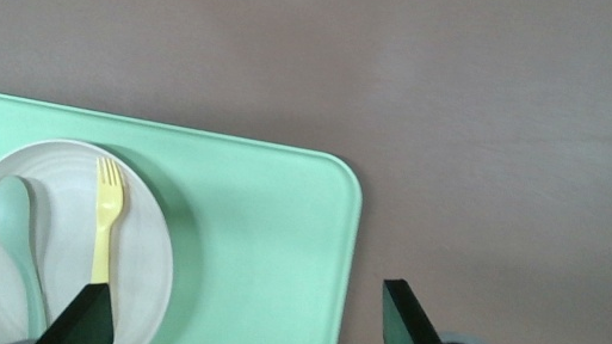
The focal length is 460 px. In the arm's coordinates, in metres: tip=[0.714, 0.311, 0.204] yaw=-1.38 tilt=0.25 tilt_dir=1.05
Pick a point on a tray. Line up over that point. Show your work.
Tray: at (260, 215)
Spot straight below the gripper: (312, 210)
Offset right in the image ≈ -0.041 m
Offset up in the image ≈ -0.004 m
Image right, in the arm's axes = (cos(yaw), sin(yaw)) = (cos(-1.38), sin(-1.38)) = (0.190, -0.982)
Image up, in the arm's axes = (-sin(yaw), cos(yaw)) = (0.982, 0.190)
Move = offset right × image right + offset up × image up = -0.041 × (0.190, -0.982) + (-0.004) × (0.982, 0.190) = (-0.012, 0.040) m
Goal = tip + move = (0.714, 0.311) + (-0.012, 0.040) = (0.702, 0.351) m
Length of the move = √((-0.012)² + 0.040²) = 0.042 m
Lined up already (within 0.02 m)? 0.042 ≥ 0.02, so no
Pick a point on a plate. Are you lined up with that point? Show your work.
Plate: at (56, 169)
Spot straight below the gripper: (312, 210)
Offset right in the image ≈ -0.219 m
Offset up in the image ≈ 0.034 m
Image right, in the arm's axes = (cos(yaw), sin(yaw)) = (cos(-1.38), sin(-1.38)) = (0.190, -0.982)
Image up, in the arm's axes = (-sin(yaw), cos(yaw)) = (0.982, 0.190)
Move = offset right × image right + offset up × image up = -0.219 × (0.190, -0.982) + 0.034 × (0.982, 0.190) = (-0.008, 0.222) m
Goal = tip + move = (0.714, 0.311) + (-0.008, 0.222) = (0.706, 0.533) m
Length of the move = √((-0.008)² + 0.222²) = 0.222 m
Lined up (within 0.02 m)? 0.222 ≥ 0.02, so no
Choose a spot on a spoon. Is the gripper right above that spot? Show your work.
Spoon: at (8, 209)
Spot straight below the gripper: (312, 210)
Offset right in the image ≈ -0.247 m
Offset up in the image ≈ 0.002 m
Image right, in the arm's axes = (cos(yaw), sin(yaw)) = (cos(-1.38), sin(-1.38)) = (0.190, -0.982)
Image up, in the arm's axes = (-sin(yaw), cos(yaw)) = (0.982, 0.190)
Move = offset right × image right + offset up × image up = -0.247 × (0.190, -0.982) + 0.002 × (0.982, 0.190) = (-0.045, 0.243) m
Goal = tip + move = (0.714, 0.311) + (-0.045, 0.243) = (0.669, 0.554) m
Length of the move = √((-0.045)² + 0.243²) = 0.247 m
Lined up (within 0.02 m)? 0.247 ≥ 0.02, so no
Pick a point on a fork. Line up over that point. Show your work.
Fork: at (110, 197)
Spot straight below the gripper: (312, 210)
Offset right in the image ≈ -0.164 m
Offset up in the image ≈ 0.010 m
Image right, in the arm's axes = (cos(yaw), sin(yaw)) = (cos(-1.38), sin(-1.38)) = (0.190, -0.982)
Image up, in the arm's axes = (-sin(yaw), cos(yaw)) = (0.982, 0.190)
Move = offset right × image right + offset up × image up = -0.164 × (0.190, -0.982) + 0.010 × (0.982, 0.190) = (-0.021, 0.163) m
Goal = tip + move = (0.714, 0.311) + (-0.021, 0.163) = (0.693, 0.474) m
Length of the move = √((-0.021)² + 0.163²) = 0.164 m
Lined up already (within 0.02 m)? 0.164 ≥ 0.02, so no
